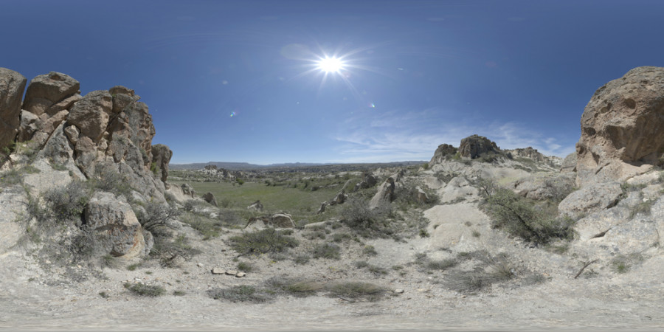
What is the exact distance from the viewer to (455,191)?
21766mm

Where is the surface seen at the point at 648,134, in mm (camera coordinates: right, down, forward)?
(15723, -1556, 12500)

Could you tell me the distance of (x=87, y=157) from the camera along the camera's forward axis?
12.9m

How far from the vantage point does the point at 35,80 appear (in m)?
12.5

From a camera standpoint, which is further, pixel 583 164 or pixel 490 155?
pixel 490 155

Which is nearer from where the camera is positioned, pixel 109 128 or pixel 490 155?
pixel 109 128

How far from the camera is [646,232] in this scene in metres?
8.45

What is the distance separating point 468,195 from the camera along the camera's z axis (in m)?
20.5

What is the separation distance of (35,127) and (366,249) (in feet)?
55.4

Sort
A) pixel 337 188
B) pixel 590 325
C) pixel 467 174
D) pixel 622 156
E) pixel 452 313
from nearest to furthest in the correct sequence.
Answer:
pixel 590 325 < pixel 452 313 < pixel 622 156 < pixel 467 174 < pixel 337 188

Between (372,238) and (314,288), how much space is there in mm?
6389

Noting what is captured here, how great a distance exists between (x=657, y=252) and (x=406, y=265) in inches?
298

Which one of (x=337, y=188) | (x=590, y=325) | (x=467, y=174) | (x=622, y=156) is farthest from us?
(x=337, y=188)

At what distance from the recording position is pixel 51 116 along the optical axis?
495 inches

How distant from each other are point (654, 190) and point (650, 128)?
4529 mm

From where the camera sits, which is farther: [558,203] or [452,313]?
[558,203]

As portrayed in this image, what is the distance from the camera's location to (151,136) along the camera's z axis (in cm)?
2178

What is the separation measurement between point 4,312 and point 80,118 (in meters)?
11.5

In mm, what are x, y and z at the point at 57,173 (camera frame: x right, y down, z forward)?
(-11568, 327, 10633)

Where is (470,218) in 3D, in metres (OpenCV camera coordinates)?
(8.09, 3.04, 14.74)

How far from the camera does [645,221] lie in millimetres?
8805

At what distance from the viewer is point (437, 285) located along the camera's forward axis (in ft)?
28.3

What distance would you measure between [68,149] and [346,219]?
14793 millimetres
